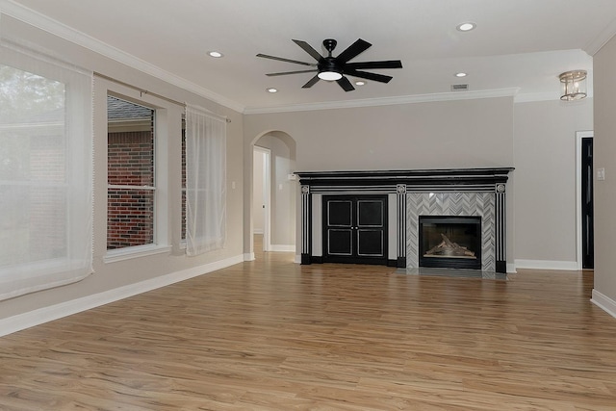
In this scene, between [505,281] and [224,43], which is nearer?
[224,43]

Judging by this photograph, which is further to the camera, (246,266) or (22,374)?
(246,266)

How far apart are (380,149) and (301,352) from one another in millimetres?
4406

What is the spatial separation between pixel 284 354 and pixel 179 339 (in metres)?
0.86

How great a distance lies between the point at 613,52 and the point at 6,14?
16.9ft

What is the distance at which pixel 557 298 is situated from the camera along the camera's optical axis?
14.4 ft

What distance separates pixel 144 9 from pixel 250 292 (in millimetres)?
2983

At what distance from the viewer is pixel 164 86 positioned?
17.0 ft

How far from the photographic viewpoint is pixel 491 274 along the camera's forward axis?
19.1 ft

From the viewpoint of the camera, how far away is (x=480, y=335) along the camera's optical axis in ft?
10.5

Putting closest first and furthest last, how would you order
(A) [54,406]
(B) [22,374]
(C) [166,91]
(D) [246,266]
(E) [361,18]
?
(A) [54,406] < (B) [22,374] < (E) [361,18] < (C) [166,91] < (D) [246,266]

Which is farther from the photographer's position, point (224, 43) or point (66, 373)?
point (224, 43)

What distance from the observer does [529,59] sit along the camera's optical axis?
477 centimetres

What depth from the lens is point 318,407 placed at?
2084 mm

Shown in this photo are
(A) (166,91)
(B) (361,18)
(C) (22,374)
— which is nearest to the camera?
(C) (22,374)

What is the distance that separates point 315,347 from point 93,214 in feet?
8.60

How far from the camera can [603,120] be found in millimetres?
3947

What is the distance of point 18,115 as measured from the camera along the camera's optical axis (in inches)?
128

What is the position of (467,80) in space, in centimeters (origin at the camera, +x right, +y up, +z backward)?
(210, 165, -552)

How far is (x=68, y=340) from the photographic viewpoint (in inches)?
123

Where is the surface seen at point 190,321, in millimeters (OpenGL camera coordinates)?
(-1009, -997, -3582)

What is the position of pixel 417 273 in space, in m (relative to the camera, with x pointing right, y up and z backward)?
(1.53, -0.96, -5.87)

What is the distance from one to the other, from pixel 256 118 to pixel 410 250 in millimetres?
3356
